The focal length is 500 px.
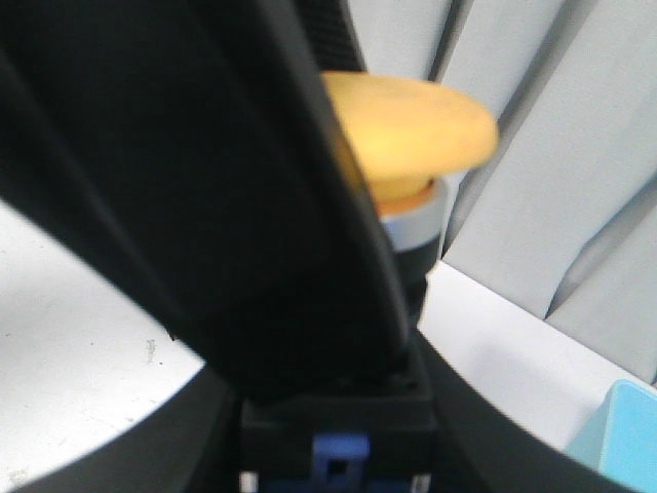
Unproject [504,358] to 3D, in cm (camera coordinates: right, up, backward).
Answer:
(18.1, -12.6, -51.4)

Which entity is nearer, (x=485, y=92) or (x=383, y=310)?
(x=383, y=310)

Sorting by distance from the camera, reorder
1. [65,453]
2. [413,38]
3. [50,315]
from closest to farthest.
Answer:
[65,453]
[50,315]
[413,38]

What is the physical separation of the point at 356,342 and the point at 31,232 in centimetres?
50.9

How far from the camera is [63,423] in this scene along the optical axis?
1.223ft

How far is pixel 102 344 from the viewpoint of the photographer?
0.418m

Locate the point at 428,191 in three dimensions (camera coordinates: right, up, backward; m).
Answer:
(0.018, 0.007, -0.087)

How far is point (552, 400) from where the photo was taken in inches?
19.38

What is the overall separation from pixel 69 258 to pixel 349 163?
1.563ft

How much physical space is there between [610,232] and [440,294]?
0.576 feet

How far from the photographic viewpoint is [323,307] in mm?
68

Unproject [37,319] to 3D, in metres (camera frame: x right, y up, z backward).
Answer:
(-0.238, -0.070, -0.421)

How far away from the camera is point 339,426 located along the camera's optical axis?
2.94 inches

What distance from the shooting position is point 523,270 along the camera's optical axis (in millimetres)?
543

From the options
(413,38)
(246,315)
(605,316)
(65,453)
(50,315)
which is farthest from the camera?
(605,316)

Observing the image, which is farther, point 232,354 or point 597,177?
point 597,177

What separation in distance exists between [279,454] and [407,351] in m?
0.034

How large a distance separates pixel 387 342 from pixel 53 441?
1.227 feet

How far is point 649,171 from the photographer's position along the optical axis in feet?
1.397

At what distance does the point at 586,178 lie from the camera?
44.6cm

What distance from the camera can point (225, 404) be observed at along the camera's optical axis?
3.06 inches

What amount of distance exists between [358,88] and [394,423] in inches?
2.16

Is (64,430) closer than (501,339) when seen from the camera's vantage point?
Yes
